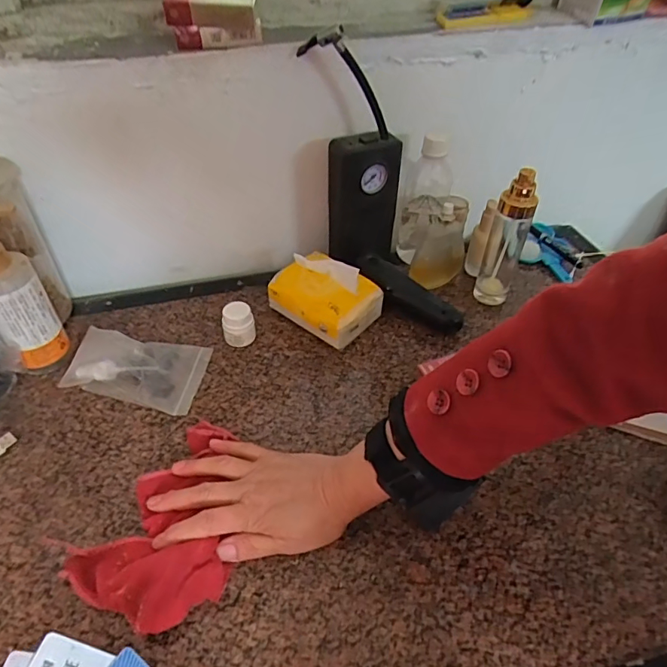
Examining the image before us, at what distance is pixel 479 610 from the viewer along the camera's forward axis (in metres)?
0.38

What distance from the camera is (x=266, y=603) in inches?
14.92

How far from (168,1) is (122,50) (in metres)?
0.08

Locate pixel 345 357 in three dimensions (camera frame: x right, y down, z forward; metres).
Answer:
(0.014, 0.028, 0.569)

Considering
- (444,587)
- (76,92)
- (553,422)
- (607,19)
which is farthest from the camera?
(607,19)

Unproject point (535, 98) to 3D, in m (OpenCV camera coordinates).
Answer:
(0.274, -0.319, 0.661)

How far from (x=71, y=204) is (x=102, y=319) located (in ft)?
0.47

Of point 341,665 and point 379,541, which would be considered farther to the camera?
point 379,541

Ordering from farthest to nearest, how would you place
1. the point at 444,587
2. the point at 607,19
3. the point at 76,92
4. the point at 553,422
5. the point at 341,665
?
the point at 607,19, the point at 76,92, the point at 444,587, the point at 341,665, the point at 553,422

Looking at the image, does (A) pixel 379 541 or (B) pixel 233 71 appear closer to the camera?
(A) pixel 379 541

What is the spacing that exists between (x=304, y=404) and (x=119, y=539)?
20.9cm

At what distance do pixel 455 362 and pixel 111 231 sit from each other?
19.22 inches

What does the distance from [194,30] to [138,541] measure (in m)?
0.49

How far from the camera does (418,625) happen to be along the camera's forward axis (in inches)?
14.52

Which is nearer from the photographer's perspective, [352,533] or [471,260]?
[352,533]

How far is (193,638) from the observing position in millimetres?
361

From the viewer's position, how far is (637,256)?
265 mm

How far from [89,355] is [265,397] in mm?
199

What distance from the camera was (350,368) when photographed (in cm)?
55.5

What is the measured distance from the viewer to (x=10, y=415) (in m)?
0.50

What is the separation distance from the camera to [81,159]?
555mm

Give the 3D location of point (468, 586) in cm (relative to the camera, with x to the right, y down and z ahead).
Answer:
(10.8, 20.2, 38.9)

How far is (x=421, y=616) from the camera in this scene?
0.37 metres
